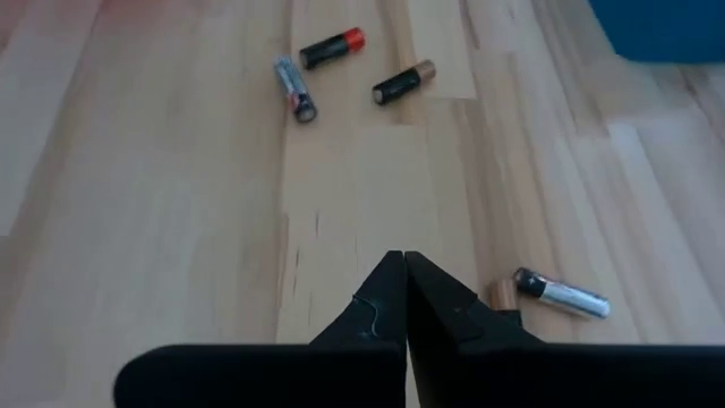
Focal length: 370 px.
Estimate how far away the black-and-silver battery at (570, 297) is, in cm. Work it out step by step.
True size ≈ 5.2 cm
Opposite edges: (514, 278), (608, 311)
Apparent size = √((608 - 514)² + (311 - 278)²) = 100 px
Distance from the camera = focal length · true size / apparent size = 370 · 5.2 / 100 = 19.2 cm
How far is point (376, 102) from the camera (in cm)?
25.0
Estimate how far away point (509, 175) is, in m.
0.237
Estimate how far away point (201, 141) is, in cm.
22.3
